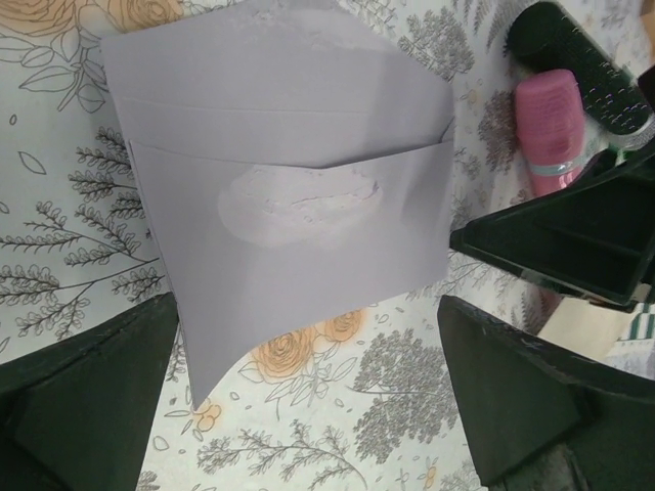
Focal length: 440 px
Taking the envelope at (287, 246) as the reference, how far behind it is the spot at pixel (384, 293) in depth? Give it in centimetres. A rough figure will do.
5
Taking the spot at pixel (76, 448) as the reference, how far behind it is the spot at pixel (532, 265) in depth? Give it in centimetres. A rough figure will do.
14
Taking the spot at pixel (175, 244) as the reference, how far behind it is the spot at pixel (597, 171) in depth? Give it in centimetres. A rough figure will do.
11
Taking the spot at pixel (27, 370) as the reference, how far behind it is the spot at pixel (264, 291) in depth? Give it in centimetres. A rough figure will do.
14
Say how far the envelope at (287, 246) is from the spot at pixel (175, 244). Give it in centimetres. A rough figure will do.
6
